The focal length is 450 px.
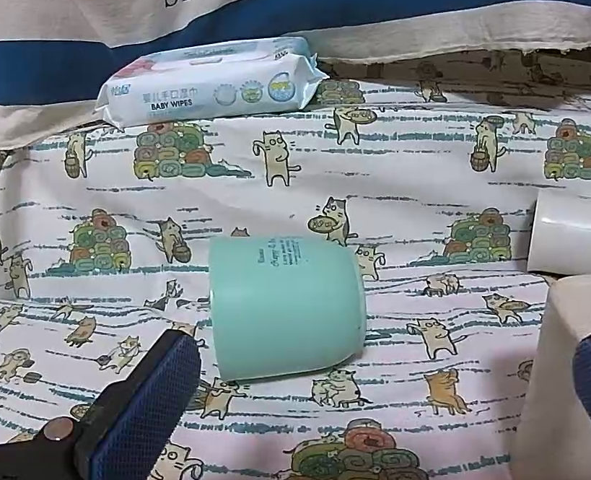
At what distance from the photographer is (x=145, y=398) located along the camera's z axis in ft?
0.294

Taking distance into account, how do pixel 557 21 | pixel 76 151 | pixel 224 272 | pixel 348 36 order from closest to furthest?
pixel 224 272 < pixel 557 21 < pixel 76 151 < pixel 348 36

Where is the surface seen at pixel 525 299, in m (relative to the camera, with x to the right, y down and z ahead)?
(0.194, 0.055, 0.342)

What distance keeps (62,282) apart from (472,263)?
43.3cm

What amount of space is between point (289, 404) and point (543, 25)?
370 mm

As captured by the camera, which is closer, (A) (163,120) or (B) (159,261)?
(A) (163,120)

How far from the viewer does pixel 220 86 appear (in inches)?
14.63

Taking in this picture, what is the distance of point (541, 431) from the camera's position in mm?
148

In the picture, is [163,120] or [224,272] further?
[163,120]

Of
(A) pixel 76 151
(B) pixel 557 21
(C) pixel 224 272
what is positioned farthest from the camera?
(A) pixel 76 151

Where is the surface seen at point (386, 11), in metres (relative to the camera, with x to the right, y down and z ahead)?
(0.084, -0.229, 0.397)

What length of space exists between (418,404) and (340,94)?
0.341 metres

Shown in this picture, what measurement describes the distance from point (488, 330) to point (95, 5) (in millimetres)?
497

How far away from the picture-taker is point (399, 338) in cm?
31.0

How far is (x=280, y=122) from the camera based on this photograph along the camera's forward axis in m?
0.385

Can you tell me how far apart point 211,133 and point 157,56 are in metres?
0.122

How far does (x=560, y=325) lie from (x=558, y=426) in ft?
0.136

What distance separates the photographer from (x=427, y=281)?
38.0 centimetres

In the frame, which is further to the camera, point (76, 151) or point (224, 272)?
point (76, 151)

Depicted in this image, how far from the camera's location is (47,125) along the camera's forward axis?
1.313 feet

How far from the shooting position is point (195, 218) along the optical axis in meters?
0.416

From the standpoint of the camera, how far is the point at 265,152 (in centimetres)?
39.4

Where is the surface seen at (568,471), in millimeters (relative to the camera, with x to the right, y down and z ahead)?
(101, 95, 133)
